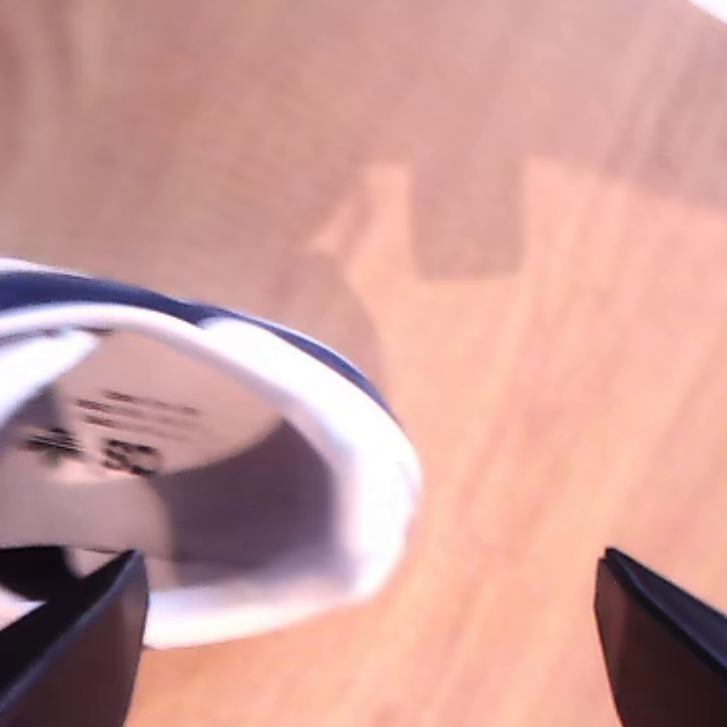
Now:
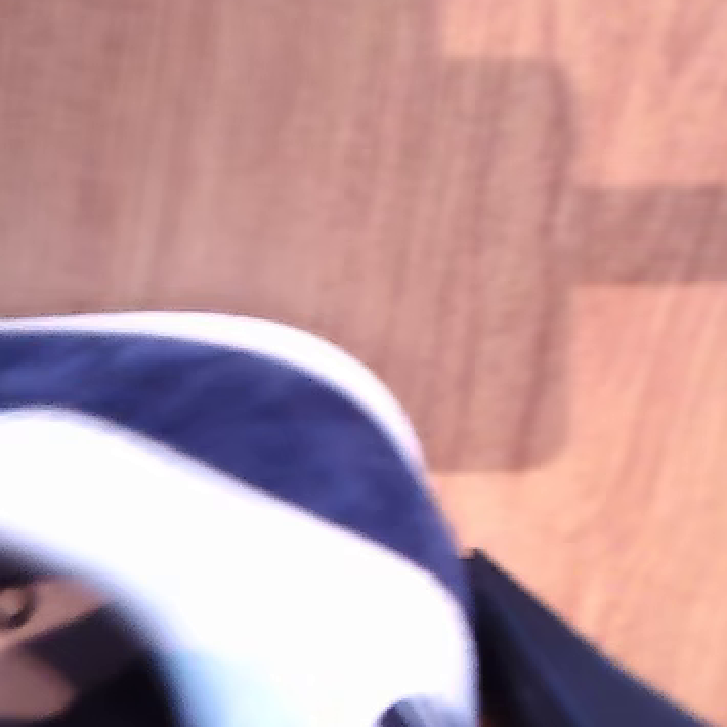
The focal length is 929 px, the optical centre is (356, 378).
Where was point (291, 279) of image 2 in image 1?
[387, 353]
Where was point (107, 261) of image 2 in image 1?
[290, 312]
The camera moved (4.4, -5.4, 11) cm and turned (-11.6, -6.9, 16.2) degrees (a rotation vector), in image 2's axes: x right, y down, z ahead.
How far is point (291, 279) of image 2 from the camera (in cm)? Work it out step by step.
In image 1: (387, 353)
Lens distortion: small
Corrected for the turn = (387, 353) rotated by (11.6, 6.9, -16.2) degrees = (465, 138)
Disparity in x = 465 - 291 = 174 px
Pixels from centre = 465 - 356 = 109 px
Depth = (focal length * move right - pixels from centre * move ahead) / disparity = (929 * 4.4 - 109 * 11) / 174 = (4087.6 - 1199) / 174 = 2888.6 / 174 = 16.6 cm
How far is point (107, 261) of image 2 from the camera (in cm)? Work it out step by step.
In image 1: (290, 312)
Lens distortion: small
Corrected for the turn = (290, 312) rotated by (11.6, 6.9, -16.2) degrees = (357, 126)
Disparity in x = 357 - 107 = 250 px
Pixels from centre = 357 - 356 = 1 px
Depth = (focal length * move right - pixels from centre * move ahead) / disparity = (929 * 4.4 - 1 * 11) / 250 = (4087.6 - 11) / 250 = 4076.6 / 250 = 16.3 cm
